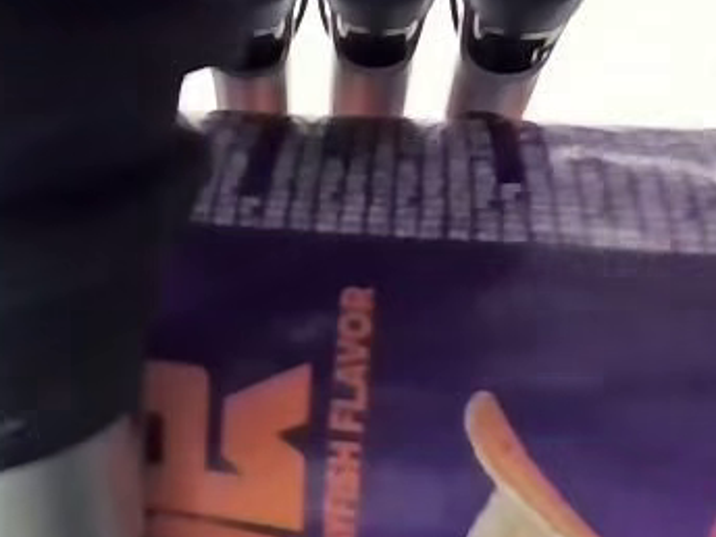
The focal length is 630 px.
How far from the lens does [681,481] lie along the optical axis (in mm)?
80

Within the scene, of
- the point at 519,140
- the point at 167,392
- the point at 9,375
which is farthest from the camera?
the point at 519,140

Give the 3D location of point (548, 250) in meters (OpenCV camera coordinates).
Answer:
(0.023, -0.002, 0.082)

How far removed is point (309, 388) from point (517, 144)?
47 mm

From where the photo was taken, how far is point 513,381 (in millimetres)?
79

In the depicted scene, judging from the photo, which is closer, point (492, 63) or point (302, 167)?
point (302, 167)

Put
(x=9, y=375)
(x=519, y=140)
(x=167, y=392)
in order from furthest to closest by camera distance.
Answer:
(x=519, y=140)
(x=167, y=392)
(x=9, y=375)

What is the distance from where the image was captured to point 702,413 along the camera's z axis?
80mm

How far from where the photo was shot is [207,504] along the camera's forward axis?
8.0 cm

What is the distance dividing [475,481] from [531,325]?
0.81 inches

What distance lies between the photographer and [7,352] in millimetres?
50

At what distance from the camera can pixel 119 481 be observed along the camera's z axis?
0.216ft

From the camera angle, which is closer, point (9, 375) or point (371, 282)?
point (9, 375)

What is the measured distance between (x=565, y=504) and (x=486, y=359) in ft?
0.07

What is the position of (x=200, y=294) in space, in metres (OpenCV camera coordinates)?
(-0.020, 0.003, 0.077)

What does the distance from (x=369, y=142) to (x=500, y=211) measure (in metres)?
0.02

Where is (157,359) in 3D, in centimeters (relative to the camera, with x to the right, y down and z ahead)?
(-2.5, 1.1, 7.7)

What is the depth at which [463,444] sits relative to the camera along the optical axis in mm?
80

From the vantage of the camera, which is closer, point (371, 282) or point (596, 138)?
point (371, 282)

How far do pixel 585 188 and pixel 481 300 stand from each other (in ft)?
0.08

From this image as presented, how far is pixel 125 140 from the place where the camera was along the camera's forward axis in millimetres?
50

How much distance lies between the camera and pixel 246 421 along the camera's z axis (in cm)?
7.8

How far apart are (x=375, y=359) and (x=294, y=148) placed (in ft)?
0.11
